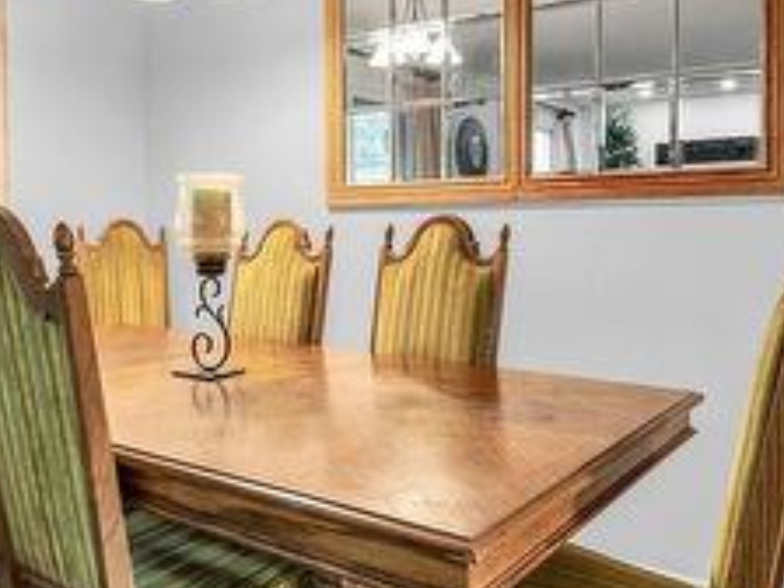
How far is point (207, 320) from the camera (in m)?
2.020
